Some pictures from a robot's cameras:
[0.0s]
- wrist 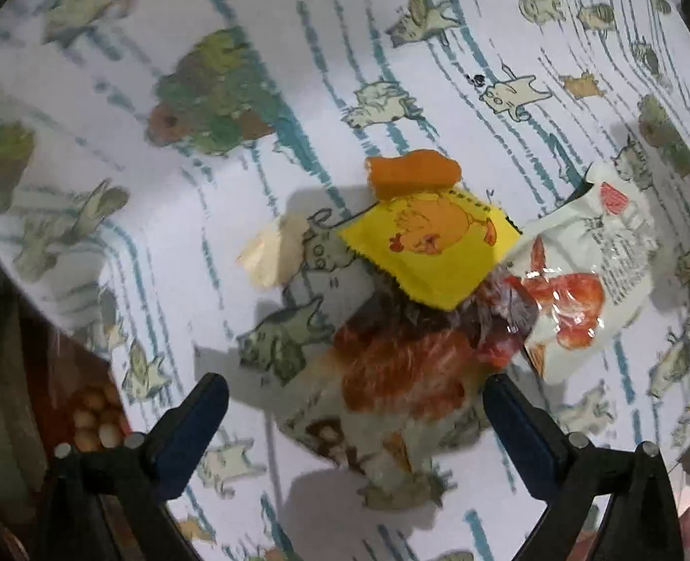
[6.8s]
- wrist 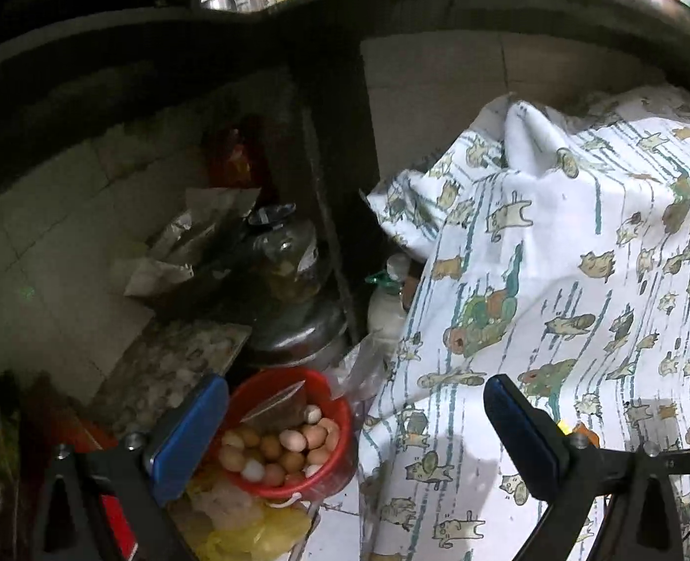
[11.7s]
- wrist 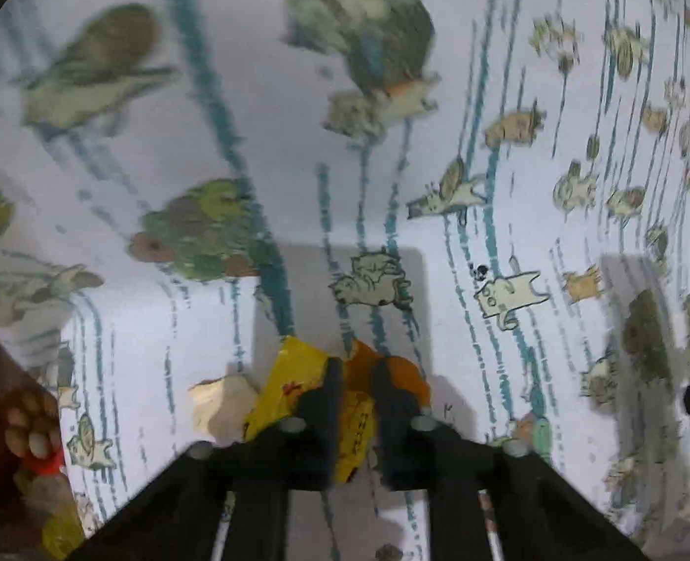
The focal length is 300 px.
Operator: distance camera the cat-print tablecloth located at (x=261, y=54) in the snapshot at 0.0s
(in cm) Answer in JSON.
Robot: {"estimate_cm": 11}
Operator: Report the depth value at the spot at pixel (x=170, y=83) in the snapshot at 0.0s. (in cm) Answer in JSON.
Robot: {"estimate_cm": 9}
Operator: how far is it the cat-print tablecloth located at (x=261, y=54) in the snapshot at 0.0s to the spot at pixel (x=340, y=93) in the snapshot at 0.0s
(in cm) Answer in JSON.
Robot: {"estimate_cm": 6}
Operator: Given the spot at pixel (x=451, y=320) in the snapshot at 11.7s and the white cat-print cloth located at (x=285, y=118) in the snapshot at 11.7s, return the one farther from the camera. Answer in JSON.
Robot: {"estimate": "spot at pixel (x=451, y=320) in the snapshot at 11.7s"}
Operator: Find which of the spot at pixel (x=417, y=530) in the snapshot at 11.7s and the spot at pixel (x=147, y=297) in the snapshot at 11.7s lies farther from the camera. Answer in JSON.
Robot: {"estimate": "spot at pixel (x=147, y=297) in the snapshot at 11.7s"}
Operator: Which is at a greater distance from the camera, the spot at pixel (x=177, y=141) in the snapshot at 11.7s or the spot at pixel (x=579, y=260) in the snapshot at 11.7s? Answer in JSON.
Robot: {"estimate": "spot at pixel (x=579, y=260) in the snapshot at 11.7s"}
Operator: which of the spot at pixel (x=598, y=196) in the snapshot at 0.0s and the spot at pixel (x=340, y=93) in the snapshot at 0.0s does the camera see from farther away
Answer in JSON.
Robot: {"estimate": "spot at pixel (x=340, y=93) in the snapshot at 0.0s"}
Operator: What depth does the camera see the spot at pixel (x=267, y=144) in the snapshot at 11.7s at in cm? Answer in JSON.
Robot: {"estimate_cm": 9}
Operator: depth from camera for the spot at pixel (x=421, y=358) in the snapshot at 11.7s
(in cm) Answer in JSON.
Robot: {"estimate_cm": 15}
